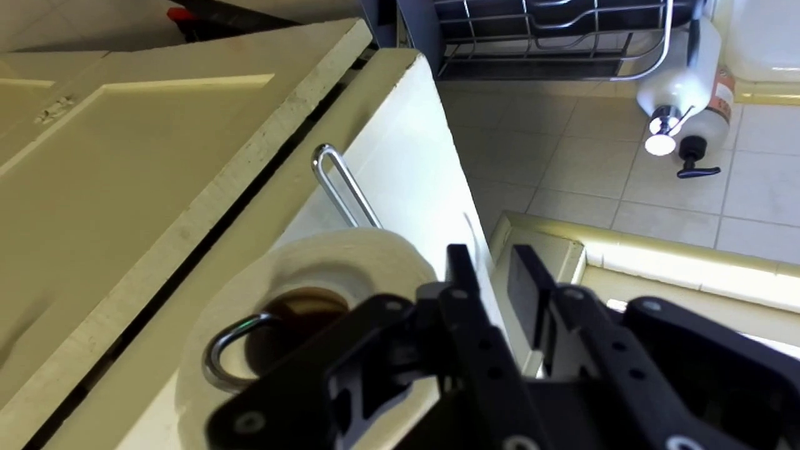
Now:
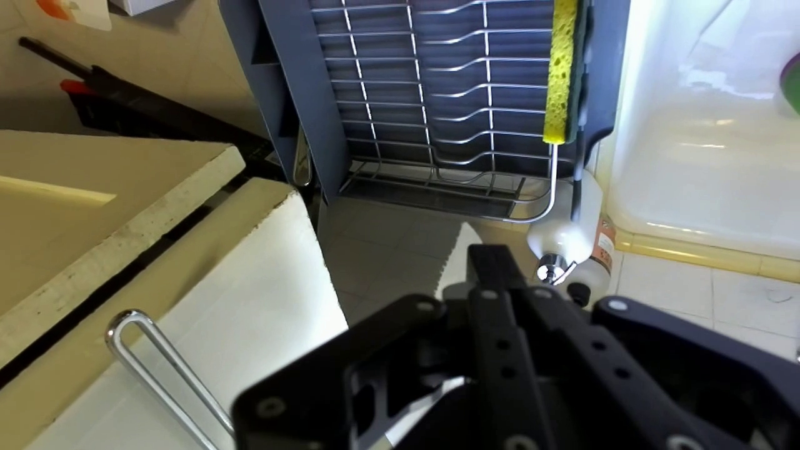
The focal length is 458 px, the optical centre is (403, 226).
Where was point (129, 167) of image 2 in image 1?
[275, 52]
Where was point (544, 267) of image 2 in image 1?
[657, 120]
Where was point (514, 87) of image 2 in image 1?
out of view
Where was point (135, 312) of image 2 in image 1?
[327, 146]
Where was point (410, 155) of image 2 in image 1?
[505, 29]
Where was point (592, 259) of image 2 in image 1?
[709, 109]
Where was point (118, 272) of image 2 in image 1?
[292, 134]
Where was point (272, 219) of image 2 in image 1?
[406, 79]
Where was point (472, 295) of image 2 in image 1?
on the gripper
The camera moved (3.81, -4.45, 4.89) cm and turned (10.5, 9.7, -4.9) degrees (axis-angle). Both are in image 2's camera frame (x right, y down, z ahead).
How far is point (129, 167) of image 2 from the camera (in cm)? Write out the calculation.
Match in image 1: (275, 52)
Lens distortion: small
Corrected for the turn = (275, 52) rotated by (-10.5, -9.7, 4.9) degrees = (208, 122)
Disparity in x = 208 - 129 = 79 px
Pixels from centre = 208 - 403 = -195 px
Depth = (focal length · move right - pixels from centre · move ahead) / disparity = (458 · 3.81 - (-195) · 4.89) / 79 = (1744.98 - (-953.55)) / 79 = 2698.53 / 79 = 34.2 cm
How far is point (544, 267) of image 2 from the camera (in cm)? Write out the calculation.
Match in image 1: (657, 120)
Lens distortion: small
Corrected for the turn = (657, 120) rotated by (-10.5, -9.7, 4.9) degrees = (563, 227)
Disparity in y = 227 - 267 = -40 px
Pixels from centre = 227 - 226 = 1 px
Depth = (focal length · move down - pixels from centre · move ahead) / disparity = (458 · (-4.45) - 1 · 4.89) / (-40) = (-2038.1 - 4.89) / (-40) = -2042.99 / (-40) = 51.1 cm
